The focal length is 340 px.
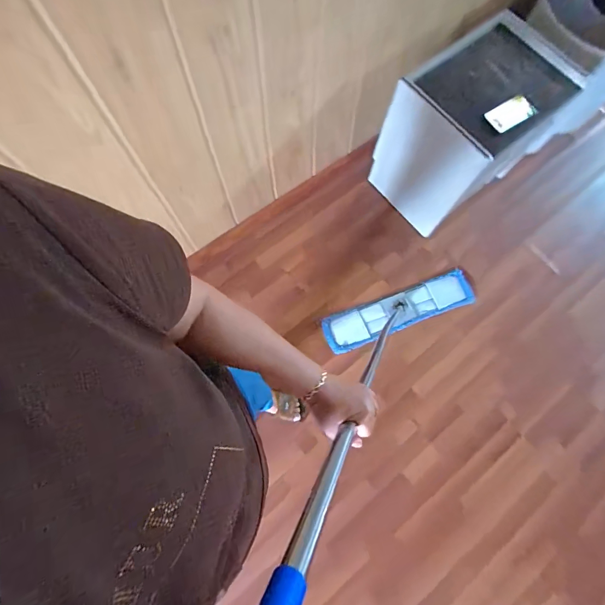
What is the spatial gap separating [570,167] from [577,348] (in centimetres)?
77.5

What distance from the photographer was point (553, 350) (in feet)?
4.456

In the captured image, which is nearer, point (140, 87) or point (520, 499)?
point (140, 87)

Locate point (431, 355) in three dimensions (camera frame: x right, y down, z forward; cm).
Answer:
(49.4, 20.3, 131.5)

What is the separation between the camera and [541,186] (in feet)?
4.748

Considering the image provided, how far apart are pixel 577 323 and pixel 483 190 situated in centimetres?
65.1

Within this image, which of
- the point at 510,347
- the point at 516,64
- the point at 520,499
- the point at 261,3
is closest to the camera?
the point at 261,3

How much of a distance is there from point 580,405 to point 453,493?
591 mm

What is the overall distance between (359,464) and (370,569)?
0.995ft

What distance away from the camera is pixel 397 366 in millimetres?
1329

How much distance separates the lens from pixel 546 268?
139.8 centimetres

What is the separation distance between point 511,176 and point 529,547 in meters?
1.379

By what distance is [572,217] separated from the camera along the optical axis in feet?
4.758

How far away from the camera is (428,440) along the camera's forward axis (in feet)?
4.000

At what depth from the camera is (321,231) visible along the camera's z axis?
1421mm

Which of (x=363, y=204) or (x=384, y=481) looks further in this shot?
(x=363, y=204)

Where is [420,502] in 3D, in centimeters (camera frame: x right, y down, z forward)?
(39.2, 66.1, 114.0)

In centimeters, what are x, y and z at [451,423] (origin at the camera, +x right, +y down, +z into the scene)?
(53.2, 43.0, 122.9)

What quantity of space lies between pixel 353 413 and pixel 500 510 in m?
1.073

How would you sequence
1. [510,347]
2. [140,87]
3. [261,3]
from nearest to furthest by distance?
[261,3] < [140,87] < [510,347]

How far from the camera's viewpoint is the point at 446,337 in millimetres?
1329

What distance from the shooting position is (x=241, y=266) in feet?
4.580

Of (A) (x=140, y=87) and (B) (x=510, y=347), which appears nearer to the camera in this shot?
(A) (x=140, y=87)
